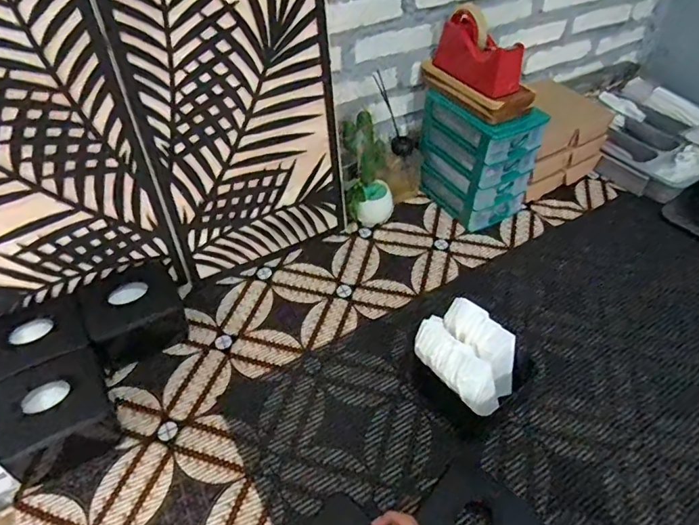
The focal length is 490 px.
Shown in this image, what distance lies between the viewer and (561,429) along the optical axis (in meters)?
0.656

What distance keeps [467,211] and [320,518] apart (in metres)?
0.584

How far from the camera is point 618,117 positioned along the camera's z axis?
112.4 centimetres

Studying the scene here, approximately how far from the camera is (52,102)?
1.923 feet

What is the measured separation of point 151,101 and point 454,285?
0.539m

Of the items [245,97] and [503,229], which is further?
[503,229]

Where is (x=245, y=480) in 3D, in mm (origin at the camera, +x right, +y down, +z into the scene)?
(-128, 268, 614)

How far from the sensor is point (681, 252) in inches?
34.70

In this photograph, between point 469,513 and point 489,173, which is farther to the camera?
point 489,173

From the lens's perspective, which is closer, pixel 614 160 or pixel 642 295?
pixel 642 295

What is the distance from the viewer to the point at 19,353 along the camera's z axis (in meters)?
0.655

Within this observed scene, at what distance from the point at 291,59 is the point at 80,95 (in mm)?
287

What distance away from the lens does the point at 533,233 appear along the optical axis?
3.040 ft

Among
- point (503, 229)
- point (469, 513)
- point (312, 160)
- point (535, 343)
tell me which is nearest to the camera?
point (469, 513)

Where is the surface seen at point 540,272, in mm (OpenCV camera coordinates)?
(334, 17, 868)

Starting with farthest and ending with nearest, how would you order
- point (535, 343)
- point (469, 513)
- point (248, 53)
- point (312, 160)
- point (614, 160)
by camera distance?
point (614, 160) > point (312, 160) > point (535, 343) > point (248, 53) > point (469, 513)

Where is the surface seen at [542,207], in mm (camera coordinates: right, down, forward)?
(383, -110, 978)

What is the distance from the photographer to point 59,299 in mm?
721

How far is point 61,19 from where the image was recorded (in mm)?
550

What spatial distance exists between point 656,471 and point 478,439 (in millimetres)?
215

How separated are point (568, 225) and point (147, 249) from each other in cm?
75.3

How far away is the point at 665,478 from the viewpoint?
0.611 m

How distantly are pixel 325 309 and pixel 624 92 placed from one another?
927 millimetres
